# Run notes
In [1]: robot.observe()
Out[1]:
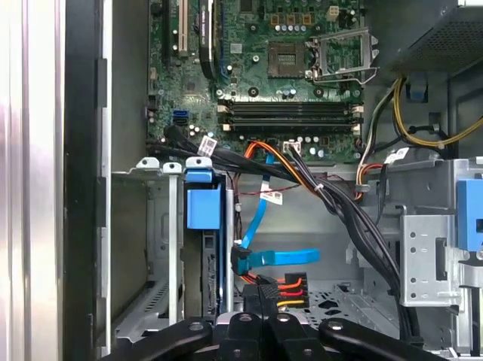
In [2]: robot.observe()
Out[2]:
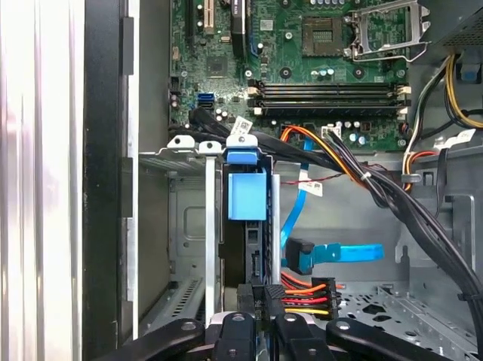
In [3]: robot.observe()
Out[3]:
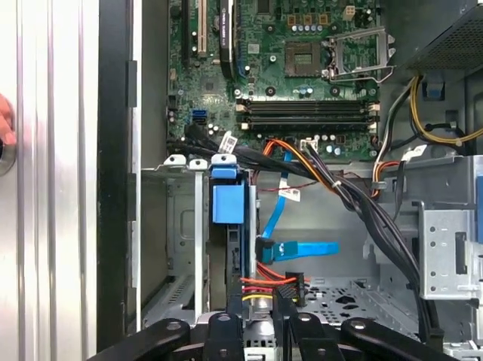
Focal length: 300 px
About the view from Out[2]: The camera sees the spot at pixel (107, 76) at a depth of 15.4 cm.
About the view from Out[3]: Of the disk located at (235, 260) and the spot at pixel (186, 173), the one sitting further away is the spot at pixel (186, 173).
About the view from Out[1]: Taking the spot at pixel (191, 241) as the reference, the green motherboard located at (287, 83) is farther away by 14.0 cm.
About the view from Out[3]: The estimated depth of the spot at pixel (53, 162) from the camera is 37.5 cm.
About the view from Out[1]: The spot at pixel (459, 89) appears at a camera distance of 33.9 cm.
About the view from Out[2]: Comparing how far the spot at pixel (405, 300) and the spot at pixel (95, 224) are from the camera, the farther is the spot at pixel (405, 300).
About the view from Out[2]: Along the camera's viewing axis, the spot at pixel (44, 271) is 33.2 cm out.
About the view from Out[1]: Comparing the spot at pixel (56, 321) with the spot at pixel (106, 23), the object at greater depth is the spot at pixel (56, 321).
